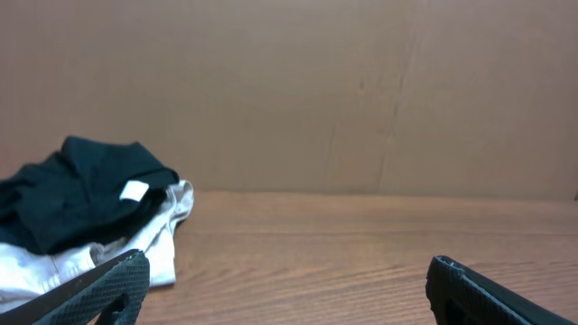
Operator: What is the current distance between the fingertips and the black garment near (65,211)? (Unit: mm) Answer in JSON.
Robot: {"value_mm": 332}
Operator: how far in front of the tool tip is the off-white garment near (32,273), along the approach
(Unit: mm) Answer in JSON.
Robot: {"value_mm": 148}
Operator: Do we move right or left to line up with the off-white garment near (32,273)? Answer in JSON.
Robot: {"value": "left"}
